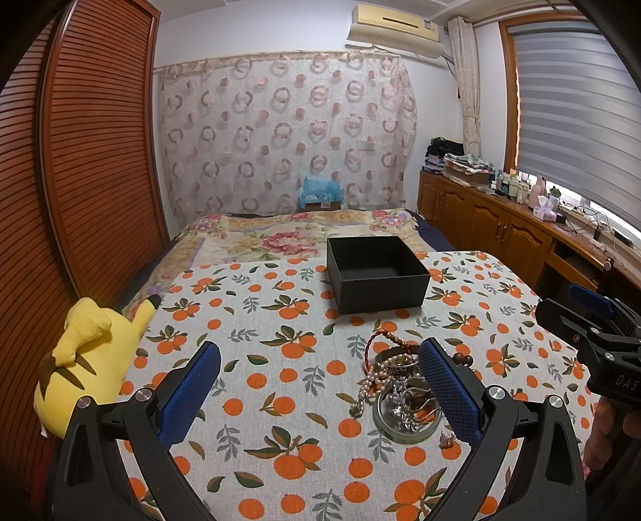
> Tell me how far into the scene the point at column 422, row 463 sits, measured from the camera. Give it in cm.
Close to 15.6 cm.
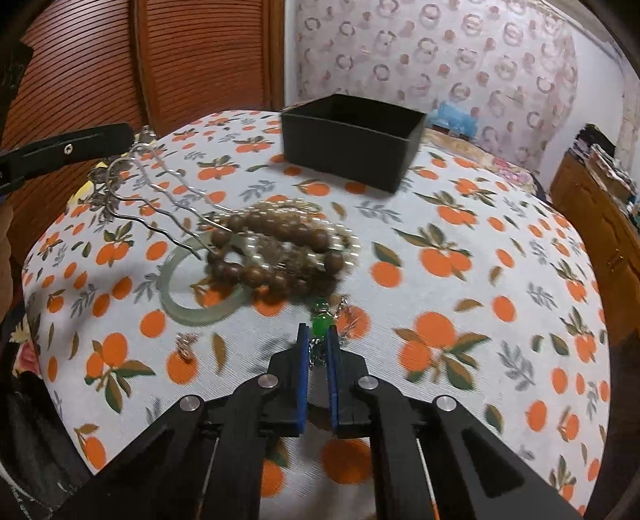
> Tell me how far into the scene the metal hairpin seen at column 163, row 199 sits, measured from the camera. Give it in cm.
Close to 21.9 cm.
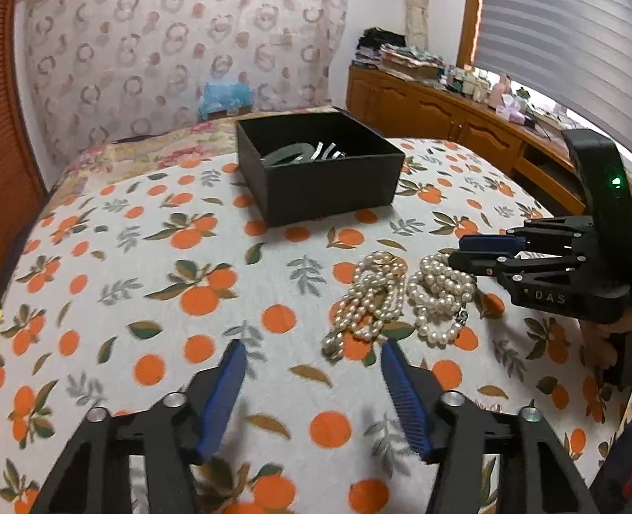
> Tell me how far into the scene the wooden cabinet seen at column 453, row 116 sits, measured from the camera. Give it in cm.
Close to 128.2 cm.
